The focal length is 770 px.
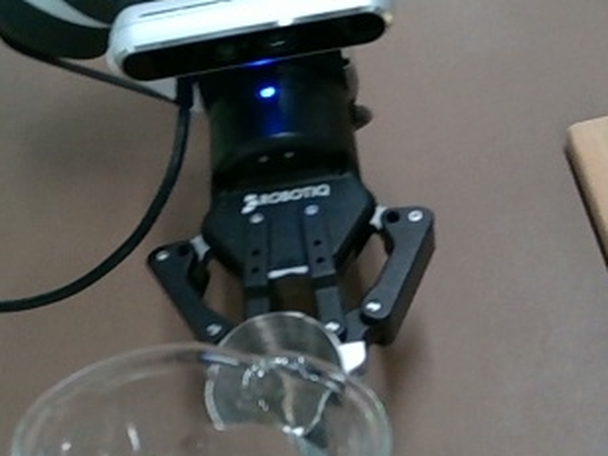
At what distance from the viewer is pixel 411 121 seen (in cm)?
47.8

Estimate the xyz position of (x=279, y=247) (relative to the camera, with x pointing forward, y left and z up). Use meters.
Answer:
(0.315, 0.010, -0.008)

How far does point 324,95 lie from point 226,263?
8.5cm

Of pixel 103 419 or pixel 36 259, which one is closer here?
pixel 103 419

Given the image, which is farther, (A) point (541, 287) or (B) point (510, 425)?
(A) point (541, 287)

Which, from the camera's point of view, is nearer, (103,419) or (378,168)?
(103,419)

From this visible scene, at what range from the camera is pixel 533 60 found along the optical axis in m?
0.482

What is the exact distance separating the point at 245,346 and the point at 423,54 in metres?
0.286

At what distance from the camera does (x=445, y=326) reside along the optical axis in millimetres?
402

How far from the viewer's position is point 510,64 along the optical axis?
48.4cm

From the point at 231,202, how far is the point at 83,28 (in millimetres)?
123

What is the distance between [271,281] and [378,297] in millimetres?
43

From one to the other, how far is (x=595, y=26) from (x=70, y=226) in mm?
361

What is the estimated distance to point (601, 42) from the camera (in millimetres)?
477

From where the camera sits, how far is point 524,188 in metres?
0.435

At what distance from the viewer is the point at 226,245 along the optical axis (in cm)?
32.4

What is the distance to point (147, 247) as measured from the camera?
47.3 centimetres

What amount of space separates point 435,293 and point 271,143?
0.141 meters

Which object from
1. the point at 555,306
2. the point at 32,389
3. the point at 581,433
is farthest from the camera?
the point at 32,389

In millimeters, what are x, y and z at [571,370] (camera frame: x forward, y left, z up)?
(375, -130, -69)

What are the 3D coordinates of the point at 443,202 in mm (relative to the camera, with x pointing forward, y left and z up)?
(443, -80, 15)

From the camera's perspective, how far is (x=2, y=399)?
17.29 inches

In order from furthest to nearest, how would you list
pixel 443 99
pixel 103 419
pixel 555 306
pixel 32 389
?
pixel 443 99
pixel 32 389
pixel 555 306
pixel 103 419
